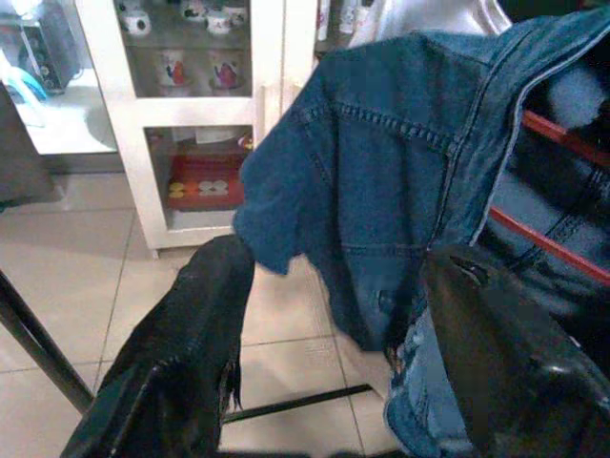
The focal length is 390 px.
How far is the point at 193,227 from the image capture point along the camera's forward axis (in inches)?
39.47

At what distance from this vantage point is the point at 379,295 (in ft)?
1.20

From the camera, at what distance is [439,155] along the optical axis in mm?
252

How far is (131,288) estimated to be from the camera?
37.92 inches

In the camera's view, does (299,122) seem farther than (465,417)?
Yes

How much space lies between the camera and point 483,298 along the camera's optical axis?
0.238ft

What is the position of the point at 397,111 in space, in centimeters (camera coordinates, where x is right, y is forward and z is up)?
(6.3, 26.7, 8.2)

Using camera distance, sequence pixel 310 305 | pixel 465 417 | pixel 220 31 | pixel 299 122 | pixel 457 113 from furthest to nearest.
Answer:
pixel 310 305
pixel 220 31
pixel 299 122
pixel 457 113
pixel 465 417

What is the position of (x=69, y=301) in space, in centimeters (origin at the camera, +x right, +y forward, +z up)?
(-57.1, 91.9, -17.2)

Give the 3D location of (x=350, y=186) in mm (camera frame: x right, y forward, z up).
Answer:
(36, 328, 37)

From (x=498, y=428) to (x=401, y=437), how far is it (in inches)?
10.05

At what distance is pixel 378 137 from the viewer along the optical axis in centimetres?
28.9

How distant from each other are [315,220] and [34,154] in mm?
1018

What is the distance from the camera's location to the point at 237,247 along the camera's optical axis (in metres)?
0.09

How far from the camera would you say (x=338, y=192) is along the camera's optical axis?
1.131 ft

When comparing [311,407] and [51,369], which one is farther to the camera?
[311,407]

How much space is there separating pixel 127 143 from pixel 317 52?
0.43m

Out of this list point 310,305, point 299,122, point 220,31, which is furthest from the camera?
point 310,305

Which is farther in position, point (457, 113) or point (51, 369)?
point (51, 369)

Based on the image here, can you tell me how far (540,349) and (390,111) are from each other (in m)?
0.24

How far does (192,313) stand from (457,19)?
0.33 meters

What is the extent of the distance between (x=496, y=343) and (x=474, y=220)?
18.7 centimetres

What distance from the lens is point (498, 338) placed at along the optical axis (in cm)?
6.7
